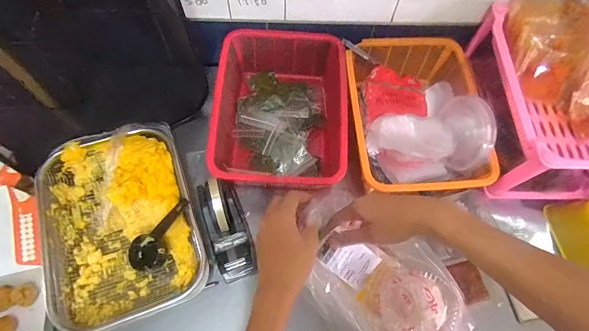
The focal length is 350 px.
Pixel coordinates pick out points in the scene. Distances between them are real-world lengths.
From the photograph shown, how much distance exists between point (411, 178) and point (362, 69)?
234mm

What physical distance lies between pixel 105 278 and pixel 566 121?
765mm

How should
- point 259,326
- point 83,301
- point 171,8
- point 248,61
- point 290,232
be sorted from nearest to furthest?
point 259,326
point 290,232
point 83,301
point 171,8
point 248,61

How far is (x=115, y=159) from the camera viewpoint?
0.570 meters

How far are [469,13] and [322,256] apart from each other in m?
0.484

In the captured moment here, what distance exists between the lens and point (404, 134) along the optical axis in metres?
0.614

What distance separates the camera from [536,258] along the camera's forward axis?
36.0 centimetres

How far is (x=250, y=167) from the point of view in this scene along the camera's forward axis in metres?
0.642

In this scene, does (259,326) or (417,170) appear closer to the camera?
(259,326)

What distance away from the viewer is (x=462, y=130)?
0.611 meters

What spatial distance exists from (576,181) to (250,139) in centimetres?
57.3

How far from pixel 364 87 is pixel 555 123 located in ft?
1.022

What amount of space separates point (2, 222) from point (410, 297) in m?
0.633

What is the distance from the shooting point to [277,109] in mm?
664

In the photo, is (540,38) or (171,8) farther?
(171,8)

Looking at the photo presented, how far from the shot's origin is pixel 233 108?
67.7 centimetres

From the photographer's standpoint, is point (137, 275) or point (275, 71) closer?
point (137, 275)

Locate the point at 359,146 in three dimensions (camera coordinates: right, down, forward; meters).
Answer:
(0.108, -0.031, 0.583)

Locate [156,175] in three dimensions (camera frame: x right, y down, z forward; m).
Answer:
(-0.221, 0.016, 0.566)

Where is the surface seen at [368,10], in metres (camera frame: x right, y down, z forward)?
(0.125, -0.263, 0.601)

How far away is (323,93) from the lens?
690 mm

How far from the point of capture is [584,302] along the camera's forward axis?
326 mm

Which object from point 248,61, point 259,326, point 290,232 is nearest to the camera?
point 259,326
